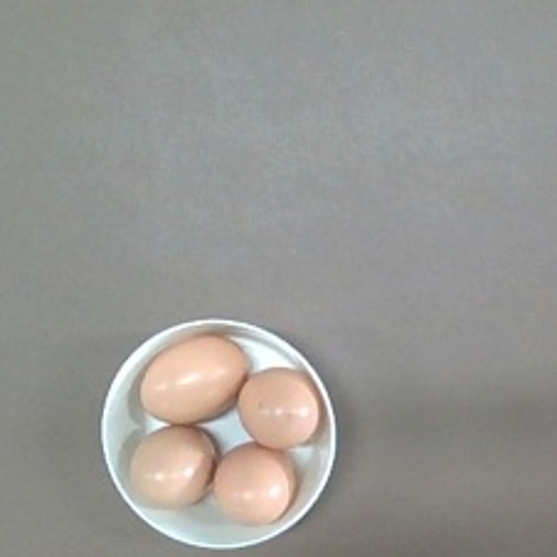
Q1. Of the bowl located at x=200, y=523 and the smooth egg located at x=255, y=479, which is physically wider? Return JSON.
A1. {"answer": "bowl"}

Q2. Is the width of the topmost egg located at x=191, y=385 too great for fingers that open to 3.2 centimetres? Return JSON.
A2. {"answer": true}

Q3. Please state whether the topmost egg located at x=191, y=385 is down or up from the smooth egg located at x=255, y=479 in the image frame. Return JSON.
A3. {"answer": "up"}

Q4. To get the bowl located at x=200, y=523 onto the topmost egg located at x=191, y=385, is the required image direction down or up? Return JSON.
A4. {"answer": "up"}

